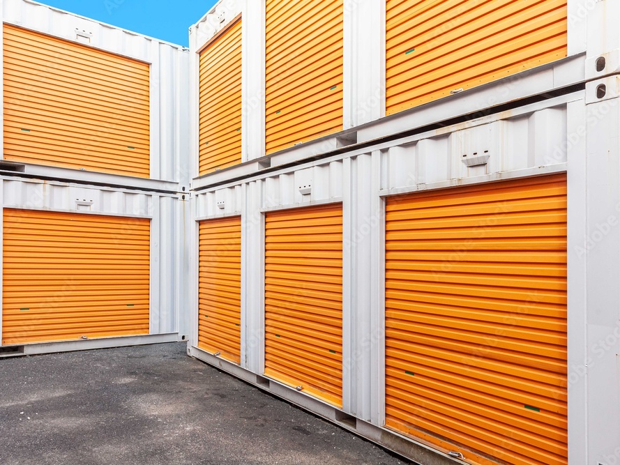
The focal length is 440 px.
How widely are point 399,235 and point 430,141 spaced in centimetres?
100

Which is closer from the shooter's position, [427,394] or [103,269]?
[427,394]

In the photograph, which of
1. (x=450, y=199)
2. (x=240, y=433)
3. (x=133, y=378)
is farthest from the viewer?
(x=133, y=378)

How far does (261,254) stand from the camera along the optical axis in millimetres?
6772

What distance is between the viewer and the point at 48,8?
9.07 metres

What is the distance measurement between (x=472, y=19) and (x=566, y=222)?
2.01 m

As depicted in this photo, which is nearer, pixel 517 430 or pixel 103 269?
pixel 517 430

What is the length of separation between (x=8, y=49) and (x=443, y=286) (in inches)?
370

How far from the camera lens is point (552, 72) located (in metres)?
3.41

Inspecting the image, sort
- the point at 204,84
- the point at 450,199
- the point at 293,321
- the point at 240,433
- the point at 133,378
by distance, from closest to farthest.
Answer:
the point at 450,199 < the point at 240,433 < the point at 293,321 < the point at 133,378 < the point at 204,84

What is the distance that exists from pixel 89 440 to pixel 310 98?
480cm

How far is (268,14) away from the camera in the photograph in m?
6.75

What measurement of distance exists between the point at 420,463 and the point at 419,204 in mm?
2467

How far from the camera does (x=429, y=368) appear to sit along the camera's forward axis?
425cm

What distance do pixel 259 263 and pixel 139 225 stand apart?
463cm

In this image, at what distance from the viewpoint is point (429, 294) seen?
4297mm

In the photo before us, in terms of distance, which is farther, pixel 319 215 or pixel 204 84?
pixel 204 84

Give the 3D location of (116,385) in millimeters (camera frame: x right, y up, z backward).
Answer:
(-3001, -2364, -6834)

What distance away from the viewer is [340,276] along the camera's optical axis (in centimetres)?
535

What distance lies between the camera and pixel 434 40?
14.1 ft

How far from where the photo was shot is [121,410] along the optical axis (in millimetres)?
5678

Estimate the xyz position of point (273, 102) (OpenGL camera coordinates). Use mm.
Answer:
(-553, 1936, -6630)

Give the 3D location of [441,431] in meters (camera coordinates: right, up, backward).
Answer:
(1.21, -1.82, -4.09)
